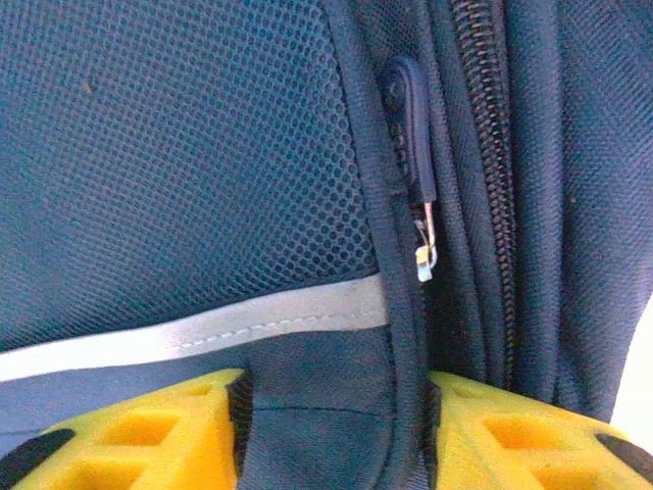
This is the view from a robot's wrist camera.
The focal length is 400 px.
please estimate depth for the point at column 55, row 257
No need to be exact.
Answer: ~10 cm
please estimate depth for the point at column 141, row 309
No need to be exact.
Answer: ~9 cm
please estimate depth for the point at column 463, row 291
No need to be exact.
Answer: ~8 cm
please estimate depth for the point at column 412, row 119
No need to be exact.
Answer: ~7 cm
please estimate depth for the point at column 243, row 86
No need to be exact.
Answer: ~8 cm
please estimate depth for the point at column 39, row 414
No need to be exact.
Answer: ~11 cm
